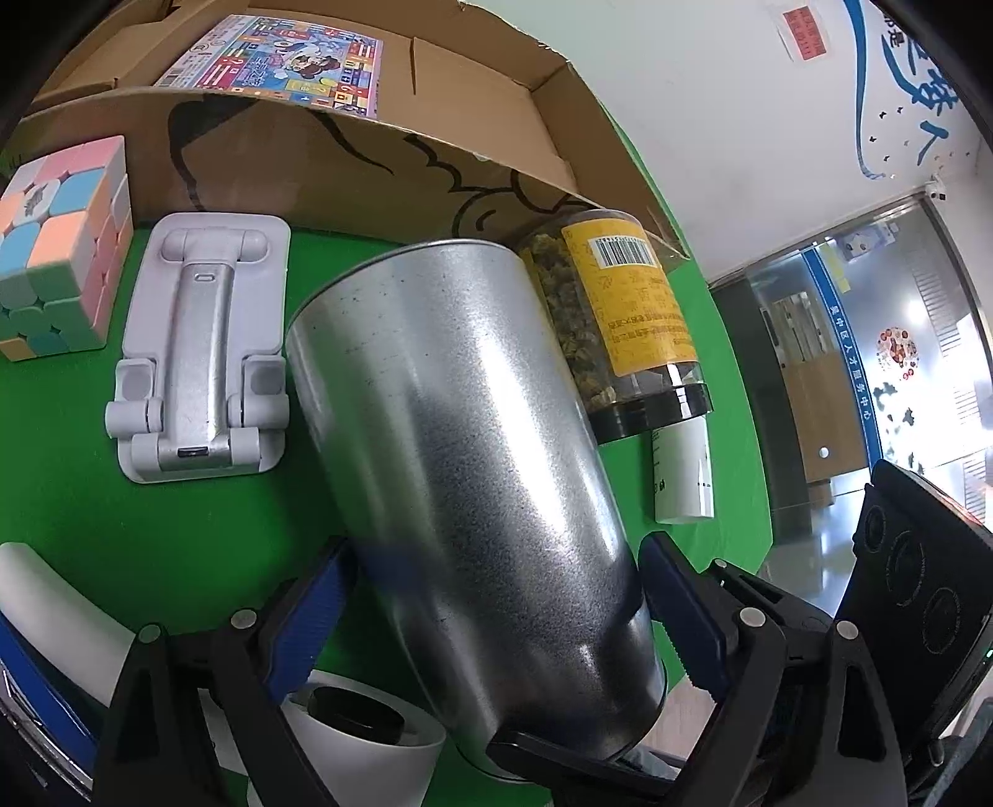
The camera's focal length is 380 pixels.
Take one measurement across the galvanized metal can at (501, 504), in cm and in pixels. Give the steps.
Physical size ≈ 7.3 cm
Opposite edges: (359, 558), (603, 466)
Size in pixels = √((603 - 359)² + (558 - 466)²) = 261 px
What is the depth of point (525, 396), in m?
0.093
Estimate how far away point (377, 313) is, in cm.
8.6
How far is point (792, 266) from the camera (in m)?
1.802
